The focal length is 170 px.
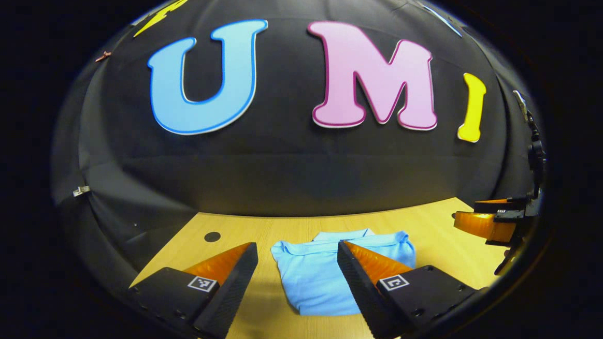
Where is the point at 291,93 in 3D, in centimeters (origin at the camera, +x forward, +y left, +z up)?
(31.9, 1.9, 18.3)

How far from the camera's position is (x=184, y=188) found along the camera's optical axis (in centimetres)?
43.4

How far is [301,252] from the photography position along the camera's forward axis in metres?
0.362

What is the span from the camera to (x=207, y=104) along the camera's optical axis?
310 mm

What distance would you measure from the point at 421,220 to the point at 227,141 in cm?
62.6

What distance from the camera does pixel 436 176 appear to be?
0.428 meters

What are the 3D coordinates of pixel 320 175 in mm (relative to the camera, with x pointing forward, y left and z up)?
(415, -48, -18)

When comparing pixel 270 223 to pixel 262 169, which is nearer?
pixel 262 169

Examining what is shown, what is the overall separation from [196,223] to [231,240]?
0.180 meters

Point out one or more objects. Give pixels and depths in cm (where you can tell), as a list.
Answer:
- light wooden table [432, 234]
- light blue polo shirt [323, 281]: 25.7 cm

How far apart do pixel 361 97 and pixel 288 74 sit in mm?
172

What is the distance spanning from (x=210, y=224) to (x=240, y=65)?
0.540 meters

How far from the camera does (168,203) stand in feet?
1.504

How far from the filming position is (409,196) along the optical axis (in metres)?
0.463

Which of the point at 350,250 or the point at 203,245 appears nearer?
the point at 350,250

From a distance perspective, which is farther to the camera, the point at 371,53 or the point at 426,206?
the point at 426,206

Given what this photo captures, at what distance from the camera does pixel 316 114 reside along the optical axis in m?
0.338

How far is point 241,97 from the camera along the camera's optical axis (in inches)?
12.29
